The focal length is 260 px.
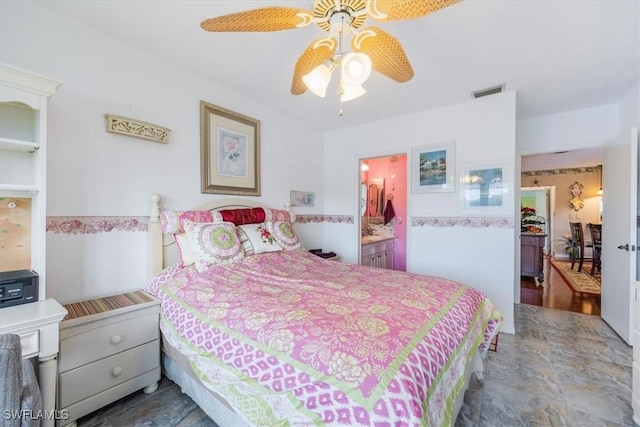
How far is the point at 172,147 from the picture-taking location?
2.22 m

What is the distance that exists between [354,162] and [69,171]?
9.57ft

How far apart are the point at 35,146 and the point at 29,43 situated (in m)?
0.75

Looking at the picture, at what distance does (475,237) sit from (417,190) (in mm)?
809

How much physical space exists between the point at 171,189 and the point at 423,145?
270cm

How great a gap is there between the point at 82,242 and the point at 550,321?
172 inches

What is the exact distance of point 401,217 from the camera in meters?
4.77

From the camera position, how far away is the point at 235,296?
1457 millimetres

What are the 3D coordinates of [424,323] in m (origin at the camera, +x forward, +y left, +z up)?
(1.16, -0.46, -0.48)

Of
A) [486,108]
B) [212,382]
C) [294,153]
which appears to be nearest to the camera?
[212,382]

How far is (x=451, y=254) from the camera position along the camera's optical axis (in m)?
2.99

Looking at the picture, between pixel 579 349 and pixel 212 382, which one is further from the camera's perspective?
pixel 579 349

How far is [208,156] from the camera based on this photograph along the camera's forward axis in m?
2.47

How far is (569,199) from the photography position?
6699mm

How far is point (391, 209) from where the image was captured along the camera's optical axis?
4.85 m

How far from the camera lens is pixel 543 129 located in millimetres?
3281

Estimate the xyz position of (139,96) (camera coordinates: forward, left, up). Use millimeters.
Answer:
(2025, 1382, 896)

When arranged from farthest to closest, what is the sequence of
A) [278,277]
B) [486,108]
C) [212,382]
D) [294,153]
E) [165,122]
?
1. [294,153]
2. [486,108]
3. [165,122]
4. [278,277]
5. [212,382]

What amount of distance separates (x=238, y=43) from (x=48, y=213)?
1.66m

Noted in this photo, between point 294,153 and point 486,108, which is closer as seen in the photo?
point 486,108

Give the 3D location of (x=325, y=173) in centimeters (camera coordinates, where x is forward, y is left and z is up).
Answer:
(397, -8, 60)

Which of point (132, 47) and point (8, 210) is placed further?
point (132, 47)

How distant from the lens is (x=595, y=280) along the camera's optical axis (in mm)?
4566
